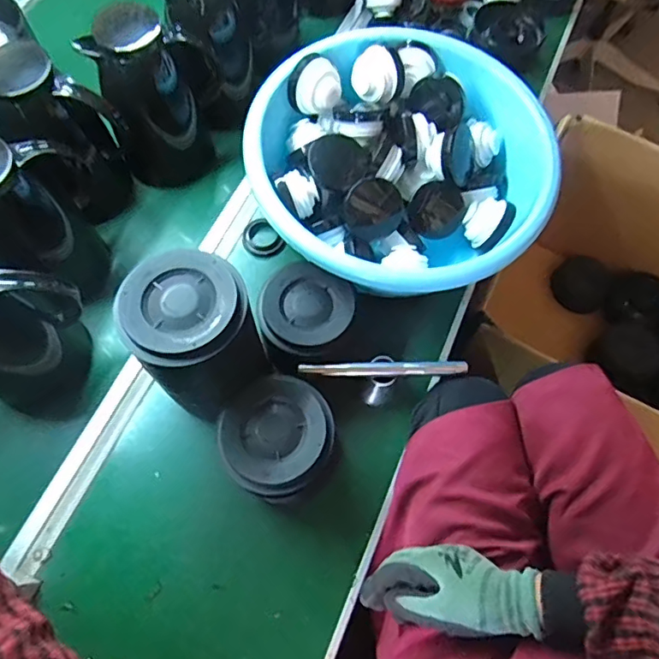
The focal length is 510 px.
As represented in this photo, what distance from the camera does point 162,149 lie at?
69.1 centimetres

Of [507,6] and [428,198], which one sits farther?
[507,6]

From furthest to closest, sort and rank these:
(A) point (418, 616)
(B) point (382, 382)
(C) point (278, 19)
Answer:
1. (C) point (278, 19)
2. (B) point (382, 382)
3. (A) point (418, 616)

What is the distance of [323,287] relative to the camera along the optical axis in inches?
24.46

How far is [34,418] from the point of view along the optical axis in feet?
2.067

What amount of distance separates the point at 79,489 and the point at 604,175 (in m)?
1.005

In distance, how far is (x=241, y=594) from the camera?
571mm

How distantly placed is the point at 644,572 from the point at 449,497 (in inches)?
7.28

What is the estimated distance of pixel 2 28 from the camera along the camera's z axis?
1.956 ft

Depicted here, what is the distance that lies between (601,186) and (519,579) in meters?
0.813

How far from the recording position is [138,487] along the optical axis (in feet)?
1.973

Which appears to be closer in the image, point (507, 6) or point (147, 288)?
point (147, 288)

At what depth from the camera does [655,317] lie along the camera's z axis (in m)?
1.075

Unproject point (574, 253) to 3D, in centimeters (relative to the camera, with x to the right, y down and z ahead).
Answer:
(56.5, -17.4, 118.1)

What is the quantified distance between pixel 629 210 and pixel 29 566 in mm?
1123

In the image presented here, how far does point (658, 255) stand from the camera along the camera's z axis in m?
1.054

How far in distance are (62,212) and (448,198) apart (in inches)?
20.56

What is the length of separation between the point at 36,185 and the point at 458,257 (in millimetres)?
520

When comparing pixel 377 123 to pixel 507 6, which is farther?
pixel 507 6

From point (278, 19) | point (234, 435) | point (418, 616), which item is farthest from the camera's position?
point (278, 19)

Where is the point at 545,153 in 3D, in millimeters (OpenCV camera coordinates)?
(260, -212, 618)

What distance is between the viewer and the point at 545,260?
48.95 inches

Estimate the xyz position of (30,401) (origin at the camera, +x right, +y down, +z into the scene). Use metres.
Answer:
(-0.365, 0.088, 0.626)
